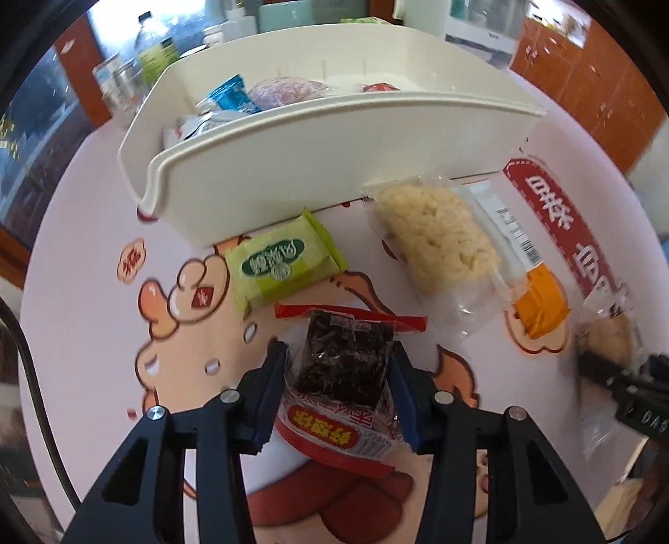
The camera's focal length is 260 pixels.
Moving the white bin @ (458, 118) horizontally to reach the green packet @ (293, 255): right or left?
left

Is the green packet wider than 2 centimeters across? True or false?
True

When the green packet is moved to the white bin @ (458, 118), is the motion up or down in the image?
up

